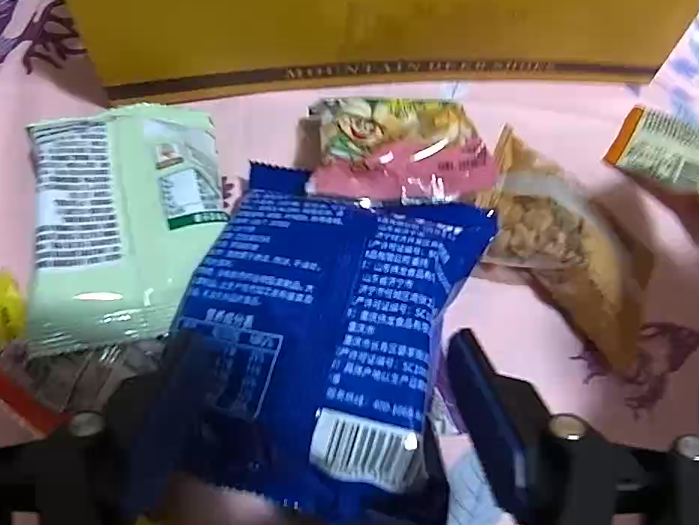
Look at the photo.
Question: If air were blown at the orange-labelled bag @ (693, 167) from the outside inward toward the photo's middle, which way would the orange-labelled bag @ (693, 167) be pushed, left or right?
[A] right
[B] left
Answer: [B]

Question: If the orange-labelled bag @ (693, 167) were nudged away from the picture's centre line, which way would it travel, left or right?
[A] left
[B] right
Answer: [B]

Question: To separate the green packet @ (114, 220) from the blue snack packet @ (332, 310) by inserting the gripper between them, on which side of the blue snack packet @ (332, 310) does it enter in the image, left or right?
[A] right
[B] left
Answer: [B]

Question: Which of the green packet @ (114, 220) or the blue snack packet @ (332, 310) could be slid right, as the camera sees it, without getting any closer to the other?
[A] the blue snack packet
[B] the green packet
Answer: [A]

